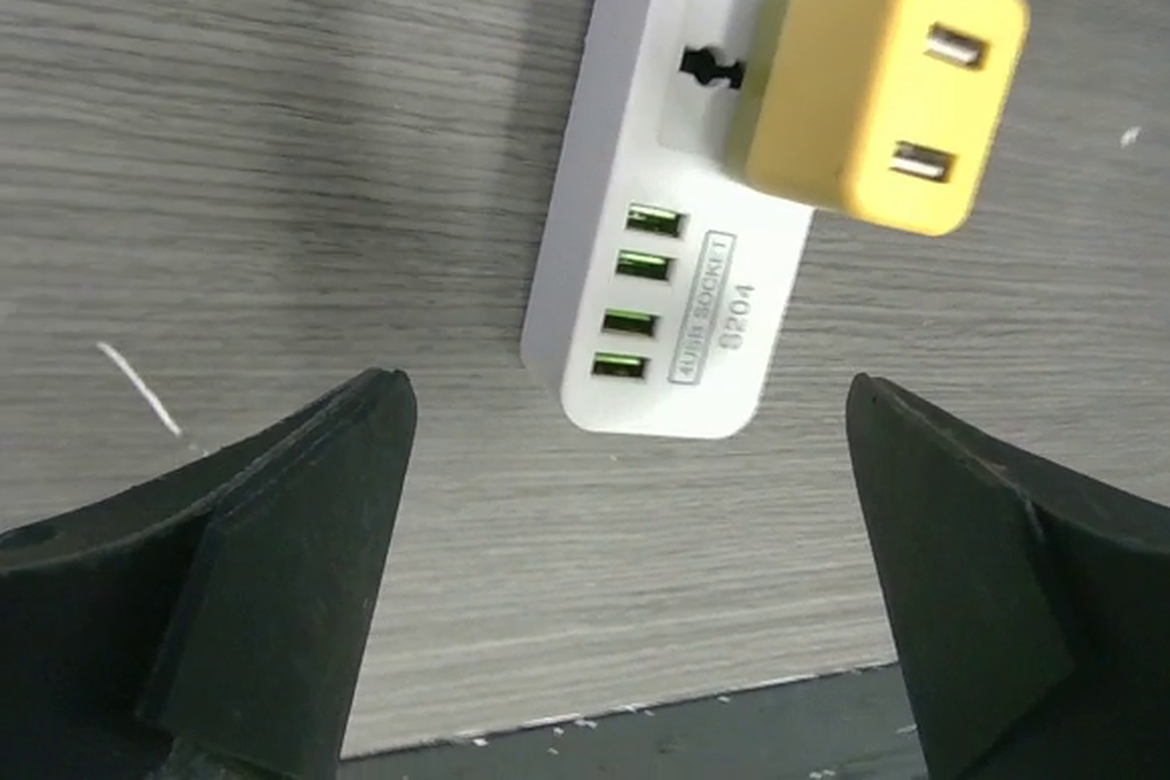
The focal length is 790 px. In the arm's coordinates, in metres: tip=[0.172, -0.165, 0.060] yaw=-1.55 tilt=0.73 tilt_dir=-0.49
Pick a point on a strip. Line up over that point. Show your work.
Strip: pixel (685, 216)
Where the gripper would land: (598, 371)
Offset right in the image ~ 0.020 m
Offset up in the image ~ 0.031 m
Image right, in the arm's axes = (cos(yaw), sin(yaw)) = (cos(-1.55), sin(-1.55)) = (0.021, -1.000)
Image up, in the arm's axes = (-sin(yaw), cos(yaw)) = (1.000, 0.021)
Move = offset right * image right + offset up * image up = 0.020 * (0.021, -1.000) + 0.031 * (1.000, 0.021) = (0.031, -0.019) m
New position = tip + move = (0.172, -0.165) + (0.031, -0.019) = (0.203, -0.184) m
Distance to move = sqrt(0.031**2 + (-0.019)**2) = 0.036 m
Lined up to begin with (within 0.02 m)? 0.036 >= 0.02, so no
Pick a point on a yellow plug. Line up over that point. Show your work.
Yellow plug: pixel (876, 95)
Where the gripper would land: (598, 371)
Offset right in the image ~ 0.028 m
Offset up in the image ~ 0.055 m
Image right, in the arm's axes = (cos(yaw), sin(yaw)) = (cos(-1.55), sin(-1.55)) = (0.021, -1.000)
Image up, in the arm's axes = (-sin(yaw), cos(yaw)) = (1.000, 0.021)
Move = offset right * image right + offset up * image up = 0.028 * (0.021, -1.000) + 0.055 * (1.000, 0.021) = (0.056, -0.027) m
New position = tip + move = (0.172, -0.165) + (0.056, -0.027) = (0.228, -0.192) m
Distance to move = sqrt(0.056**2 + (-0.027)**2) = 0.062 m
Lined up to begin with (within 0.02 m)? 0.062 >= 0.02, so no
